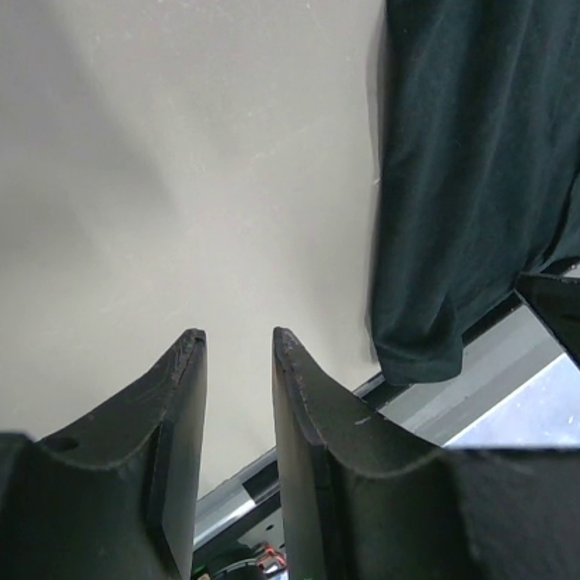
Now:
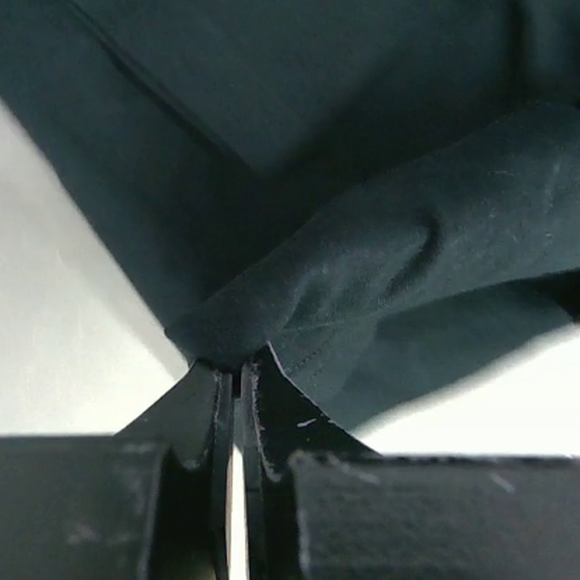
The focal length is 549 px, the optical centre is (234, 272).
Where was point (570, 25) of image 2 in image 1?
out of view
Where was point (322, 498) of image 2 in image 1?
on the gripper
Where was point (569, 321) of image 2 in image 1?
out of view
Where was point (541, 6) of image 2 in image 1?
out of view
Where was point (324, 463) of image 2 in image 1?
on the gripper
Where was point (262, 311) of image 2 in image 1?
moved
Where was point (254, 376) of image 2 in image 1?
on the gripper
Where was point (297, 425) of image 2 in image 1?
on the gripper
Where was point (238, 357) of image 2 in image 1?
on the gripper
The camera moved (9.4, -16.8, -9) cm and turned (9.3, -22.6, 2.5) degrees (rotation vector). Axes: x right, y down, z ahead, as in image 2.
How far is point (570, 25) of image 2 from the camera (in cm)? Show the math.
In image 1: out of view, so can't triangulate
Depth by eye ≈ 17.4 cm
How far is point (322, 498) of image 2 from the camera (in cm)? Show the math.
In image 1: it moves with the camera, so can't triangulate
Depth by eye ≈ 3.2 cm
